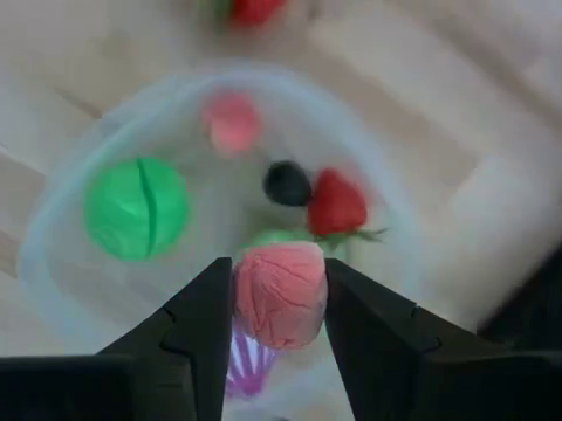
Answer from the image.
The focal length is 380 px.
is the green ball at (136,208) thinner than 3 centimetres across Nope
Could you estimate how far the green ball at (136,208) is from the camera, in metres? Around 0.173 metres.
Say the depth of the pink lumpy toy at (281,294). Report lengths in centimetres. Roughly 9.5 centimetres from the viewpoint.
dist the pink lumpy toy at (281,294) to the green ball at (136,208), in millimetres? It's about 101 millimetres.
